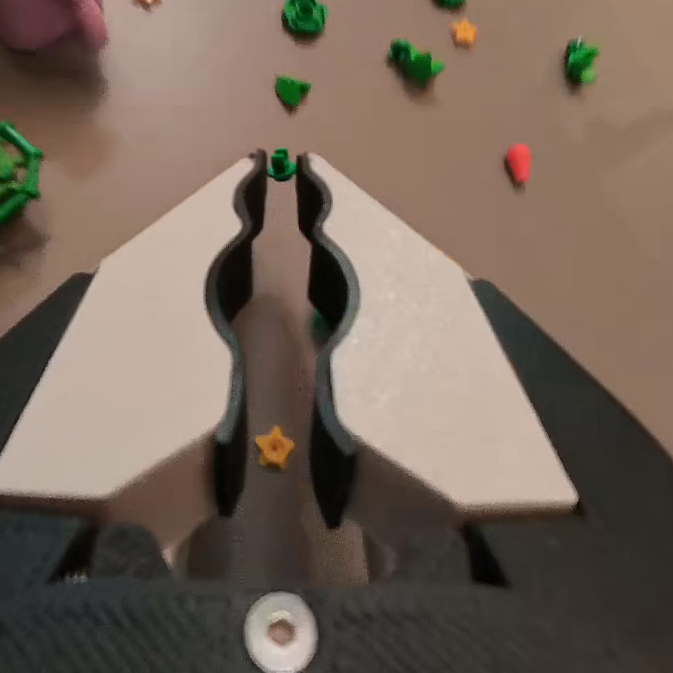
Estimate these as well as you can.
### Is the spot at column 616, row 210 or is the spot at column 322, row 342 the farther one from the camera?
spot at column 616, row 210

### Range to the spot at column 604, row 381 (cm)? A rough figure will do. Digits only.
20

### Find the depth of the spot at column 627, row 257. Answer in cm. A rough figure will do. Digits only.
22

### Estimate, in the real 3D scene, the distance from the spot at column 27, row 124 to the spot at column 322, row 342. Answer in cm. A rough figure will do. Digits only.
11

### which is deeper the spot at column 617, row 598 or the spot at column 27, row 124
spot at column 27, row 124

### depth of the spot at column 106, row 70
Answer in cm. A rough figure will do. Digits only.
17

